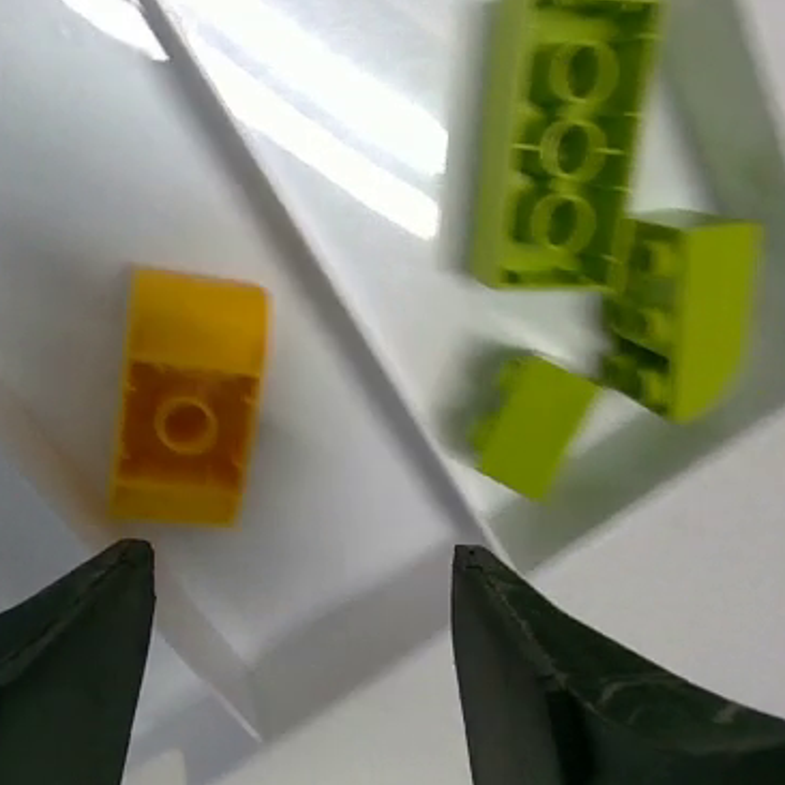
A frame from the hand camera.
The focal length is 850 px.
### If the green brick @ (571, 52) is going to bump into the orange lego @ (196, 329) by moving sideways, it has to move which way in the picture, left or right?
left

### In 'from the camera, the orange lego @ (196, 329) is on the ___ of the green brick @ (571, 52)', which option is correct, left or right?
left

